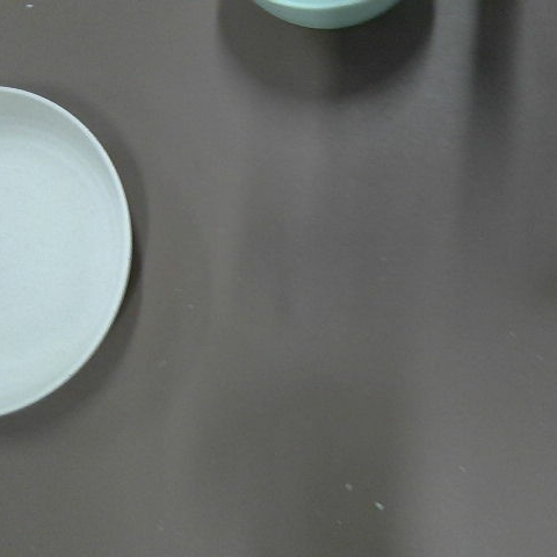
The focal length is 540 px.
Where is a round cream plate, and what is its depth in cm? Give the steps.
Pixel: (22, 248)
Edge pixels: (36, 94), (36, 402)
Span in pixels = 402 - 94 = 308 px
Actual span: about 18.7 cm
Distance = focal length * actual span / span in pixels = 540 * 18.7 / 308 = 32.8 cm
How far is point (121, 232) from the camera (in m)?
0.33
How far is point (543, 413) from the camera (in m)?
0.30
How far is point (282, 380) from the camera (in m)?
0.32
